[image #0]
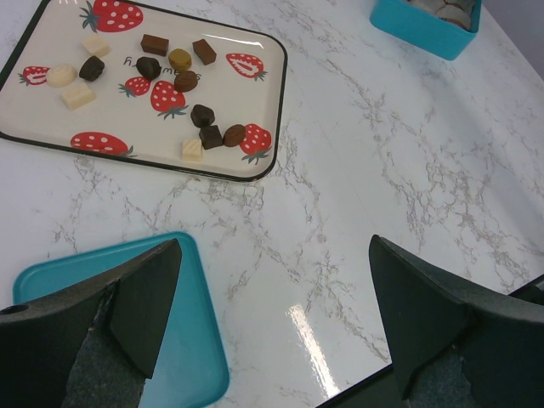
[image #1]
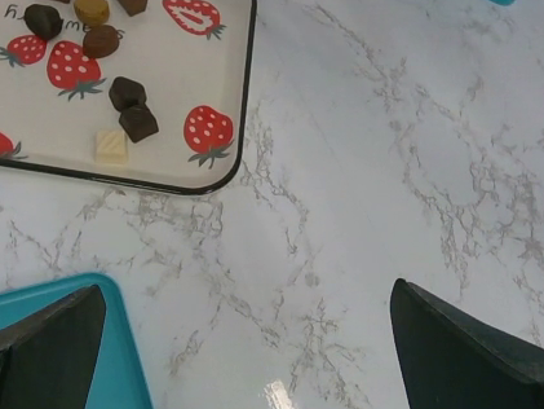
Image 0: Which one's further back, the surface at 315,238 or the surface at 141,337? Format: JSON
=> {"estimate": "surface at 315,238"}
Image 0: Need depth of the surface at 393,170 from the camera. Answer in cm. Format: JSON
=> {"estimate_cm": 49.6}
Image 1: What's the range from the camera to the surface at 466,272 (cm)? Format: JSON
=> {"estimate_cm": 47.1}
